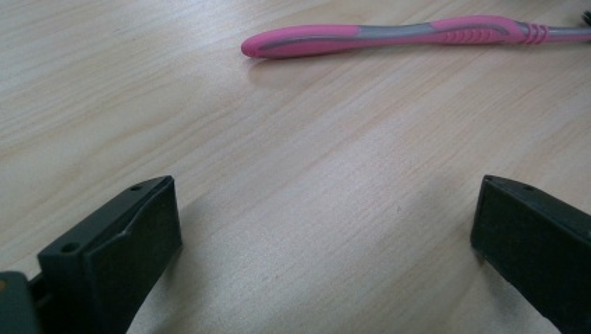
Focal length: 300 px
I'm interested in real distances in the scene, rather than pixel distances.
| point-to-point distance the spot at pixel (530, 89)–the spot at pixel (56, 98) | 20.1 centimeters. |
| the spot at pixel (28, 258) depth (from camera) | 10.0 centimeters. |
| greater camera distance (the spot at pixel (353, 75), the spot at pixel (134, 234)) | The spot at pixel (353, 75). |
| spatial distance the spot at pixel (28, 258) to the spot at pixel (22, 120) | 6.0 centimeters. |
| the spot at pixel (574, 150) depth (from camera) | 11.2 centimeters. |
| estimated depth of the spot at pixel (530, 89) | 12.6 centimeters. |
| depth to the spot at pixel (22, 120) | 12.4 centimeters. |
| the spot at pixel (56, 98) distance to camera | 12.9 centimeters. |
